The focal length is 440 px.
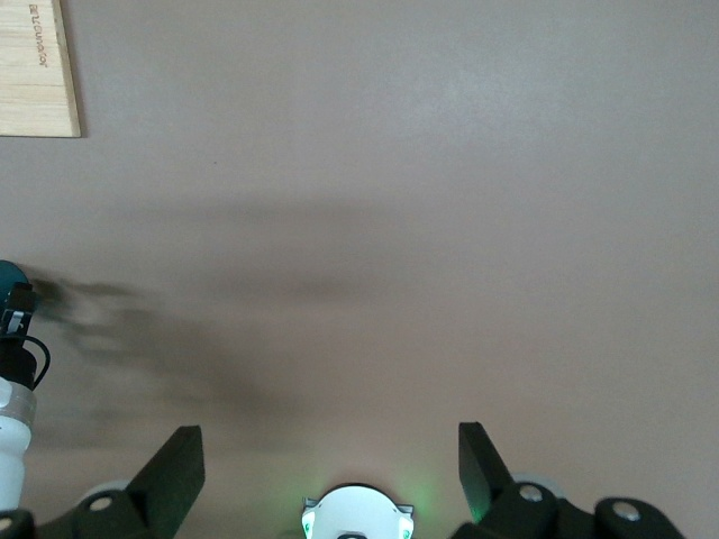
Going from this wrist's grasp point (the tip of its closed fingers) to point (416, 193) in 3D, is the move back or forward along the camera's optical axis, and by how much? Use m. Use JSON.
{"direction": "forward", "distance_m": 0.411}

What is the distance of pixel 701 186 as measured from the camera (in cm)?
54.7

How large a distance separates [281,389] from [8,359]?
344 millimetres

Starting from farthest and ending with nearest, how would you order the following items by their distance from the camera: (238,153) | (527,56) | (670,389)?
(670,389) > (238,153) > (527,56)

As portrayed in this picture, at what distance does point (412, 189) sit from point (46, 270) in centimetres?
55.1

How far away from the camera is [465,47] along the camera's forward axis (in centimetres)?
52.3

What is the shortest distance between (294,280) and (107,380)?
356 millimetres

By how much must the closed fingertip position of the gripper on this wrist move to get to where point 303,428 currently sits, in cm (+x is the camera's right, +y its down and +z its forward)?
(-8.2, 18.9, 52.2)

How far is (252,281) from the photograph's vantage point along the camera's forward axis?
0.624 meters

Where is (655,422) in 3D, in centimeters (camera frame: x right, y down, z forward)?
(43.8, 22.6, 64.2)

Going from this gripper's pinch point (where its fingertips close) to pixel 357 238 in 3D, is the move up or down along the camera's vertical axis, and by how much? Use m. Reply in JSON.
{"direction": "up", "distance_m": 0.104}

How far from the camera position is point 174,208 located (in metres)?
0.602

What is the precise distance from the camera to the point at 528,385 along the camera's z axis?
0.640 meters

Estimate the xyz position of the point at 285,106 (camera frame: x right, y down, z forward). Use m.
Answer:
(-0.098, -0.212, 0.556)

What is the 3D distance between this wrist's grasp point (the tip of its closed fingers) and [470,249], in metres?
0.463

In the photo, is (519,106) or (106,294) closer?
(519,106)

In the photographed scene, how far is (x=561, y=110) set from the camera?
1.752ft

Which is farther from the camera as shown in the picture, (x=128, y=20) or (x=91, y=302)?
(x=91, y=302)

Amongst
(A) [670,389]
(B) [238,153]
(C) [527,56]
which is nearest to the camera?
(C) [527,56]

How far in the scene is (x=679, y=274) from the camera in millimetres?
579

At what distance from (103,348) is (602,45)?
80.5 cm

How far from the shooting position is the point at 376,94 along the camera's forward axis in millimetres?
545

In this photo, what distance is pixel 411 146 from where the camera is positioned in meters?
0.559

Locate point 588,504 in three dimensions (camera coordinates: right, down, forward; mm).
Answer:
(362, 375, 691)

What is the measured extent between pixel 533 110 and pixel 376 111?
0.636 ft

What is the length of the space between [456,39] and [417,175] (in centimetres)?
16.7

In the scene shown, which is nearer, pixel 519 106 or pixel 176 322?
pixel 519 106
